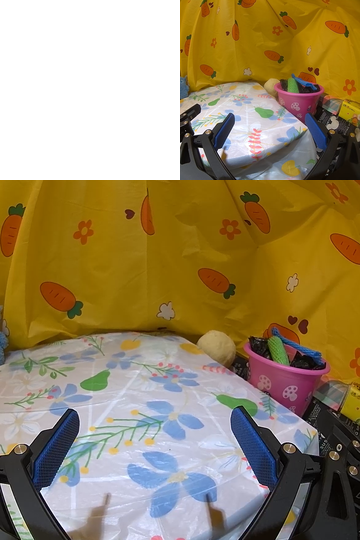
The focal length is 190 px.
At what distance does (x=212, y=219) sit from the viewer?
52.7 centimetres

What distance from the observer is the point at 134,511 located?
0.14 meters

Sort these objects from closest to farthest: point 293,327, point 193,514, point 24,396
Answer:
point 193,514 < point 24,396 < point 293,327

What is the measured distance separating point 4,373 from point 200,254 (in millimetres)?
724

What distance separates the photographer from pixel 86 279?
48.3cm

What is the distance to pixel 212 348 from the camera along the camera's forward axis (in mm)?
605

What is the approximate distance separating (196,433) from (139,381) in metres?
0.17

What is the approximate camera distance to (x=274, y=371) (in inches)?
13.86

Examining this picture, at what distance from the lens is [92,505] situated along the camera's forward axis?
13.6cm

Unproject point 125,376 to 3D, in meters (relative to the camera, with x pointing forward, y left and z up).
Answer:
(0.398, 0.119, -0.035)

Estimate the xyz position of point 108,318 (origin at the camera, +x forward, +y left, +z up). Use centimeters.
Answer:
(55.0, 22.4, 13.4)

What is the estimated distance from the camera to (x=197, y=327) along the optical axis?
26.89 inches

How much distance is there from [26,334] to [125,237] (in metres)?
0.40

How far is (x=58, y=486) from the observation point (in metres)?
0.14

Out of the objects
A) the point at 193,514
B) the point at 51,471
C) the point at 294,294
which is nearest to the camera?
the point at 51,471

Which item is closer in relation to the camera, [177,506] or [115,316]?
[177,506]

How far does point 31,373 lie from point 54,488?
32.6cm

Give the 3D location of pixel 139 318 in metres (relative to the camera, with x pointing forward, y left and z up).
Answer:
(0.566, 0.126, 0.131)

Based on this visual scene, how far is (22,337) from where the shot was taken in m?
0.40

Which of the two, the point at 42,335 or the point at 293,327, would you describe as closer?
the point at 42,335

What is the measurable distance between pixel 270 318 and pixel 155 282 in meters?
0.44

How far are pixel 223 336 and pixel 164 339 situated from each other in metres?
0.20
